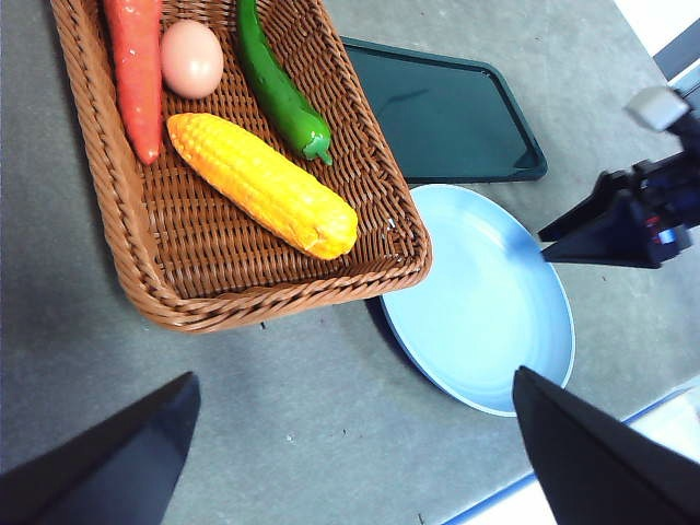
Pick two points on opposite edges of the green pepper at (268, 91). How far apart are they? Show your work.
Physical size ≈ 2.9 cm
Edges: (257, 98), (290, 79)
Size in the image = √((290 − 257)² + (98 − 79)²) = 38 px
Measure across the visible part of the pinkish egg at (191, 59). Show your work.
Physical size ≈ 4.1 cm
Edges: (161, 59), (223, 59)
Size in the image = 223 − 161 = 62 px
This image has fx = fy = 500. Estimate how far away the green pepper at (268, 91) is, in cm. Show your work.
Depth = focal length × physical size / size in the image = 500 × 2.9 / 38 = 38.2 cm
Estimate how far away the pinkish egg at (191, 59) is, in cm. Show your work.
Depth = focal length × physical size / size in the image = 500 × 4.1 / 62 = 33.1 cm
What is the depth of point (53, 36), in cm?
34.6
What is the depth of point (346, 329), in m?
0.356
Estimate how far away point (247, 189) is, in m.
0.308
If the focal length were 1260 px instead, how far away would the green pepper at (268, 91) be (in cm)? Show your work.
Depth = focal length × physical size / size in the image = 1260 × 2.9 / 38 = 96.2 cm
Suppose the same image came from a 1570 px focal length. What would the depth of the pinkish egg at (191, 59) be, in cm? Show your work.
Depth = focal length × physical size / size in the image = 1570 × 4.1 / 62 = 103.8 cm
